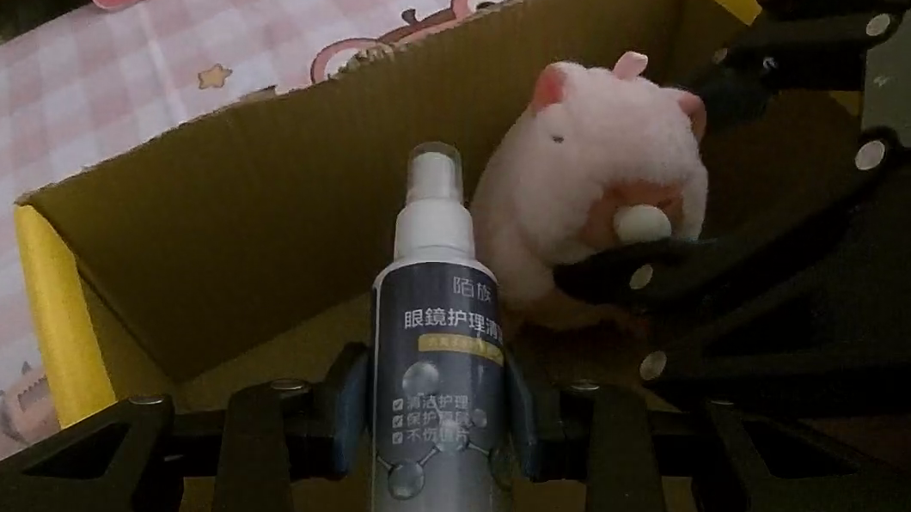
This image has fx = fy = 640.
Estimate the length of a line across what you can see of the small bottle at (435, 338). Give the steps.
Real span: about 2.9 cm
Opposite edges: (373, 337), (501, 340)
Apparent span = sqrt((501 - 373)^2 + (340 - 337)^2) = 128 px
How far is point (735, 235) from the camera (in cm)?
12.7
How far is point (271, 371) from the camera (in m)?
0.234
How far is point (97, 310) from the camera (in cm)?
15.6
